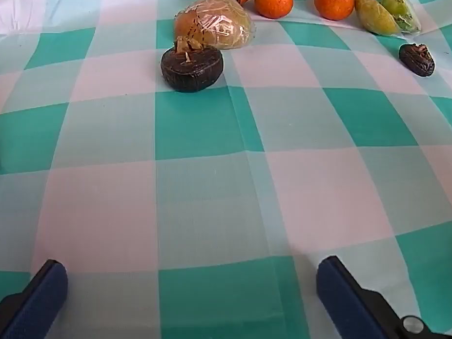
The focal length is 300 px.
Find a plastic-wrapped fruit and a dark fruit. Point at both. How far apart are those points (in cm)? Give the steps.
Plastic-wrapped fruit: at (215, 24), depth ≈ 20.2 cm
Dark fruit: at (191, 69), depth ≈ 17.1 cm
Difference across the image ≈ 5.2 cm
Depth difference = 20.2 − 17.1 = 3.1 cm
Straight-line distance = √(difference across the image² + depth difference²) = √(5.2² + 3.1²) = 6.1 cm
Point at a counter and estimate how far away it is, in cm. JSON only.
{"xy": [208, 200], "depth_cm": 13.8}
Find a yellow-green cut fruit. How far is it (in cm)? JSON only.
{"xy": [374, 12], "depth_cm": 22.8}
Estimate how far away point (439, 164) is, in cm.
15.0
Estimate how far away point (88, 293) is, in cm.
11.1
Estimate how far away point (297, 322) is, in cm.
10.3
